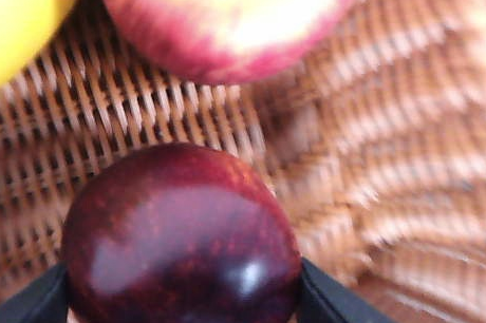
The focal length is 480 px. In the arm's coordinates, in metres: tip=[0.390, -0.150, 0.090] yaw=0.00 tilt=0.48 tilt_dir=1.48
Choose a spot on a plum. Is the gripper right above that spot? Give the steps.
Plum: at (181, 270)
Going straight down, the gripper lands at: (187, 274)
Error right in the picture: about -0.003 m
Error up in the picture: about 0.003 m
Picture right, in the arm's axes = (cos(yaw), sin(yaw)) = (cos(0.00), sin(0.00)) = (1.000, 0.000)
Picture up, in the arm's axes = (-sin(yaw), cos(yaw)) = (0.000, 1.000)
Move = error right * picture right + error up * picture up = -0.003 * (1.000, 0.000) + 0.003 * (0.000, 1.000) = (-0.003, 0.003) m
Target = tip + move = (0.390, -0.150) + (-0.003, 0.003) = (0.387, -0.147) m
Distance to move = sqrt((-0.003)^2 + 0.003^2) = 0.004 m
Lined up (within 0.02 m)? 0.004 < 0.02, so yes
